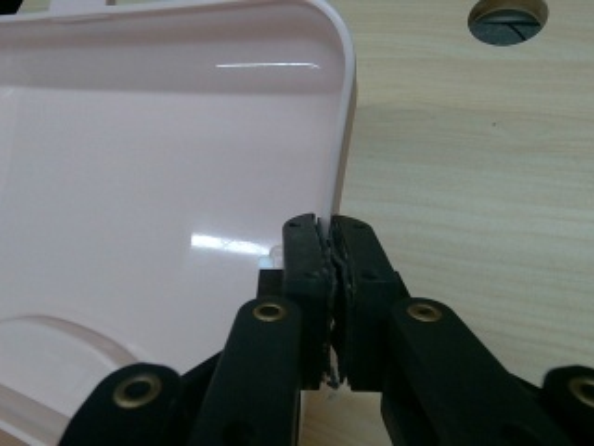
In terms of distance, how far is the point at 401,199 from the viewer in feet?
0.851

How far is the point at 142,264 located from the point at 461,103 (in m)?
0.223

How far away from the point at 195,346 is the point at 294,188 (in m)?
0.082

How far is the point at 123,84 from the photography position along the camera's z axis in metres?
0.197

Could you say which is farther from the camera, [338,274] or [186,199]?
[186,199]

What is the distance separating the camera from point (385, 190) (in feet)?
0.869

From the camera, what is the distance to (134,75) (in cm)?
19.3

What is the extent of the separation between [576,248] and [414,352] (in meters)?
0.208

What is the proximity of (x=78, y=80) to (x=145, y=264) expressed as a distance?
0.104 metres

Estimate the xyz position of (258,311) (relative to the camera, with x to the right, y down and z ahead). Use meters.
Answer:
(-0.007, 0.016, 0.073)

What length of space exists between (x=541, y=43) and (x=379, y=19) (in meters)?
0.114

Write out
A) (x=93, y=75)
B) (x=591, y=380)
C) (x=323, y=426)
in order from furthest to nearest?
(x=323, y=426), (x=93, y=75), (x=591, y=380)

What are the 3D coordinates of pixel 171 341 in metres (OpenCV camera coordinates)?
(-0.057, 0.054, 0.181)

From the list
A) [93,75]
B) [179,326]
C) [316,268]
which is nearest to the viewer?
[316,268]

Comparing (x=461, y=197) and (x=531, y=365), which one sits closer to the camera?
(x=531, y=365)

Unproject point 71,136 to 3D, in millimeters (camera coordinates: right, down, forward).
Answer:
(-118, -45, 208)

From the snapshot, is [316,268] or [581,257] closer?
[316,268]

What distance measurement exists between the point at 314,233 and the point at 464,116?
0.689 ft

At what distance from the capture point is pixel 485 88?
268 millimetres

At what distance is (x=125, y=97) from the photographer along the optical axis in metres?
0.198

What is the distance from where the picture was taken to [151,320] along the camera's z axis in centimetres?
18.5

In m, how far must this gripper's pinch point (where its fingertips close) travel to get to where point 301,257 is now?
0.025

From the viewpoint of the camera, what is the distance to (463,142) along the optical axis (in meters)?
0.260

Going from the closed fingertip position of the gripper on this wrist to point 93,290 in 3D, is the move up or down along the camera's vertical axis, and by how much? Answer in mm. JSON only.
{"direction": "down", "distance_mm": 25}

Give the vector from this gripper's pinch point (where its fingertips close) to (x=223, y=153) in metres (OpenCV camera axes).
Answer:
(-0.039, -0.039, 0.066)

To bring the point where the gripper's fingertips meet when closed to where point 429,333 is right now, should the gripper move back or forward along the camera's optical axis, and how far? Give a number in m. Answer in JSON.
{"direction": "back", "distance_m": 0.046}

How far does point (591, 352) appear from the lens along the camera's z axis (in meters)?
0.204
